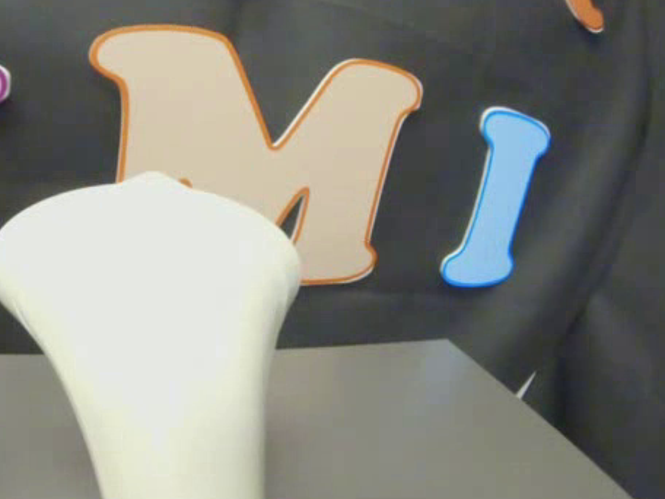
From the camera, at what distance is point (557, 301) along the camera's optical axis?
0.77 m

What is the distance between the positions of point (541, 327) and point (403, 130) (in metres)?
0.51

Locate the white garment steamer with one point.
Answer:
[165,387]

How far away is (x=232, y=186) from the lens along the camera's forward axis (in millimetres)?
434

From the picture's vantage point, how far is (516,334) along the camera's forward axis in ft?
2.46

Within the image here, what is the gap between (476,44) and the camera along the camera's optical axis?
504mm

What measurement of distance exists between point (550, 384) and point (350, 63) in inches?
32.56

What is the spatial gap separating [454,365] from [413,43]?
0.40m

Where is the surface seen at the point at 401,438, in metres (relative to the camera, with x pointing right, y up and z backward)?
(0.061, -0.162, -0.336)

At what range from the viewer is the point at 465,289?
2.103ft

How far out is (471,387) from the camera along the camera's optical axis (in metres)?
0.44

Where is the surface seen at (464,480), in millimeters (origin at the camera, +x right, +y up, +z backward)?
(109, -184, -296)

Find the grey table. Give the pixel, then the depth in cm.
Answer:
(426, 460), 31.3 cm

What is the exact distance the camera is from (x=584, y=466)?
32.9 cm

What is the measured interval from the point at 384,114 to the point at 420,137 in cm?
5.7

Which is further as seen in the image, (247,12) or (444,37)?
(444,37)

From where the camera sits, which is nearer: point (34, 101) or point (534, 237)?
point (34, 101)

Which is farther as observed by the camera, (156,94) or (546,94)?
(546,94)

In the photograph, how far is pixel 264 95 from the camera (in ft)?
1.36
